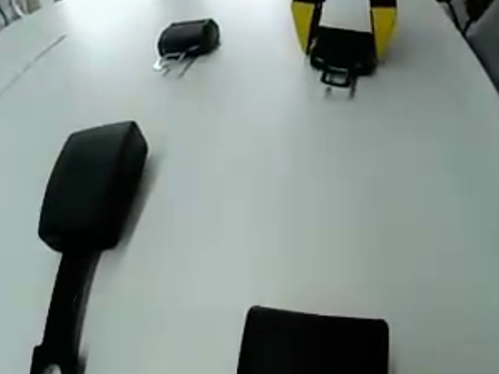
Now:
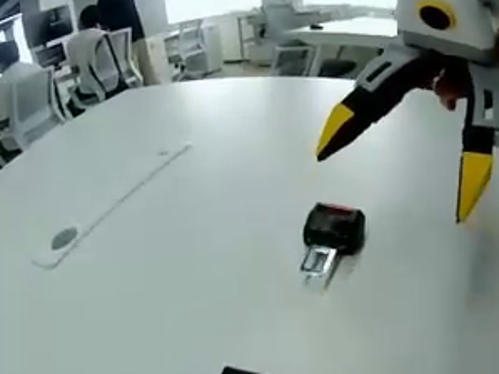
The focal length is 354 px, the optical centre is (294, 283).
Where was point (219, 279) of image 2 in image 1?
[82, 102]
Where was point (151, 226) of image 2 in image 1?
[28, 94]
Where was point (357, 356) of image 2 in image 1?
[206, 114]
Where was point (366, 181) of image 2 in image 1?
[227, 12]
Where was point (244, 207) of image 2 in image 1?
[110, 53]
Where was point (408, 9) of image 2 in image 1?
moved
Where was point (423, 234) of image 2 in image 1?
[278, 33]
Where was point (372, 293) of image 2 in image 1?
[223, 72]
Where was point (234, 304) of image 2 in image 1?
[94, 112]
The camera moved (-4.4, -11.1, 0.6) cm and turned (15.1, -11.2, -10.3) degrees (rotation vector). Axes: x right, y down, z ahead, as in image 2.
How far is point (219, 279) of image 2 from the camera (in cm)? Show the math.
Same point in image 1: (82, 102)
Lens distortion: too large to triangulate
Depth by eye ≈ 30.4 cm
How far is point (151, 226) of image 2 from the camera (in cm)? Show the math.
Same point in image 1: (28, 94)
Lens distortion: too large to triangulate
Depth by eye ≈ 37.1 cm
